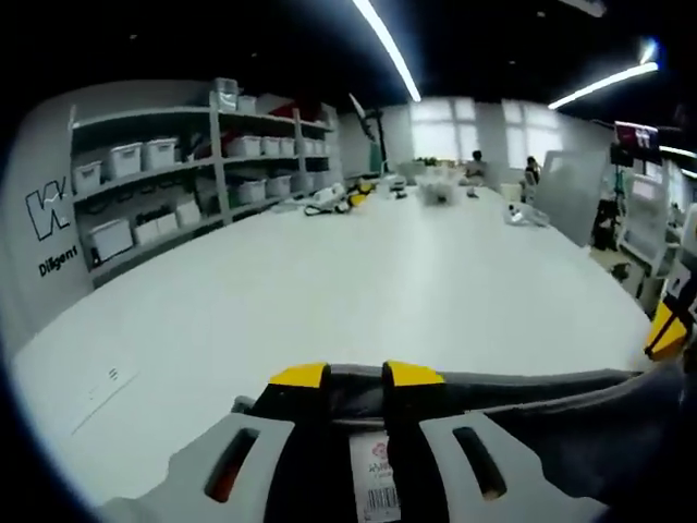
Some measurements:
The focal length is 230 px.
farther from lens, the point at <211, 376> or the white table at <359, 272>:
The white table at <359, 272>.
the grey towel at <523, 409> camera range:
0.09 m.
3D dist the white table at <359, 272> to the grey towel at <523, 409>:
0.26 m.
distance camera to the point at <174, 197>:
1.90 m.
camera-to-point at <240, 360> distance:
0.17 m.
